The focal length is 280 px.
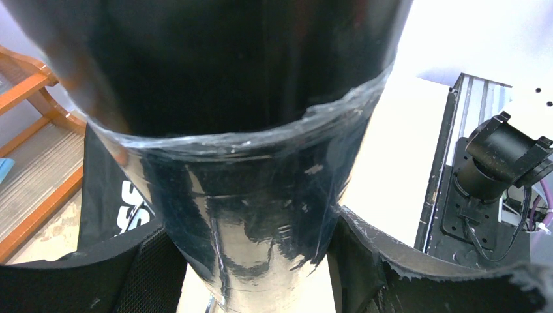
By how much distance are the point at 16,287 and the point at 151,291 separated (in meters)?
0.052

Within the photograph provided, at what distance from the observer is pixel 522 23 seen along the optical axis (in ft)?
1.634

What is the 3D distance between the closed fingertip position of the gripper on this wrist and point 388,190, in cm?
35.6

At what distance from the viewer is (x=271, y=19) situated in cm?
4.3

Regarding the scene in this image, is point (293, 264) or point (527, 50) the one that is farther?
point (527, 50)

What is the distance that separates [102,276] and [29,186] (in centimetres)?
55.4

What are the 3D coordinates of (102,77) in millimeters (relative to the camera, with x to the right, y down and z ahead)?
(-31, -14, 48)

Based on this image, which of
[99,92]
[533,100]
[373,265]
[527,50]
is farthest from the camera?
[527,50]

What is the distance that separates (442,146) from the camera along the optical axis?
0.504 meters

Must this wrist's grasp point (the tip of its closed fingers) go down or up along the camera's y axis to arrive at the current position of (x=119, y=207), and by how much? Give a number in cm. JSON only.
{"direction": "down", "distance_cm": 5.0}

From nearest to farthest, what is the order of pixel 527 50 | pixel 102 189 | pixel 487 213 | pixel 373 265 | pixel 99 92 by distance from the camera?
pixel 99 92
pixel 373 265
pixel 487 213
pixel 102 189
pixel 527 50

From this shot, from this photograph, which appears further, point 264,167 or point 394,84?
point 394,84

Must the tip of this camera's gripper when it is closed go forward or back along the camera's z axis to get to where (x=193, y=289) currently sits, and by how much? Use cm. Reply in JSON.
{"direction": "forward", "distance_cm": 22.2}

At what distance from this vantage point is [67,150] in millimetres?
516

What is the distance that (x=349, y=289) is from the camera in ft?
0.358

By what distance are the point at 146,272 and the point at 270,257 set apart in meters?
0.040

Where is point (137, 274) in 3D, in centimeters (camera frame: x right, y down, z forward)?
(-4.3, 3.5, 8.4)

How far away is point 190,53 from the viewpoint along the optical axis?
0.146ft

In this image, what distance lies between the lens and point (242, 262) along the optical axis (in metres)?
0.091

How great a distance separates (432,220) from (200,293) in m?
0.348

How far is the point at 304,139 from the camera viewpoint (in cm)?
6.0

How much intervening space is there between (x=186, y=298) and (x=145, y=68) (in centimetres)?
38.6

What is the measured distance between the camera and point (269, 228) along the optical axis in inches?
3.10

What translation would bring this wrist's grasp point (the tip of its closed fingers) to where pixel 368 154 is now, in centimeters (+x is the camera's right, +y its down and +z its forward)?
(16.2, -3.3, 34.7)

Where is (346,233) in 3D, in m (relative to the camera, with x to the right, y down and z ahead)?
(0.026, 0.029, 0.112)

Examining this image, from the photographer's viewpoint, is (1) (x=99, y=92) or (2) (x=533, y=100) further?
(2) (x=533, y=100)

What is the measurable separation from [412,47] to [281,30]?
0.683 m
